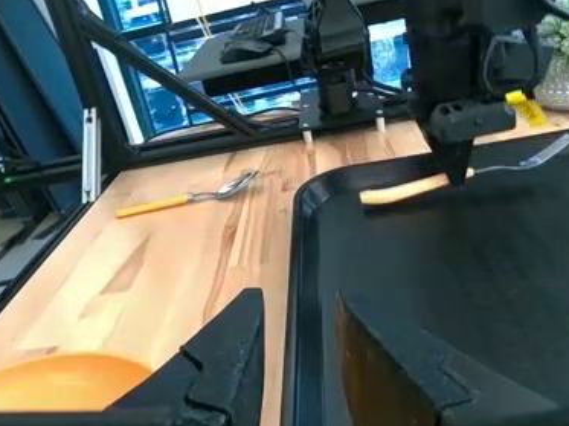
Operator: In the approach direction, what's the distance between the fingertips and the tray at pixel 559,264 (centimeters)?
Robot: Around 24.0 cm forward.
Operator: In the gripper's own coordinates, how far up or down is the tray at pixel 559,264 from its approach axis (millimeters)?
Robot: Go 104 mm down.
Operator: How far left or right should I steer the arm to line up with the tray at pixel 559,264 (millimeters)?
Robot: My estimate is 215 mm right.
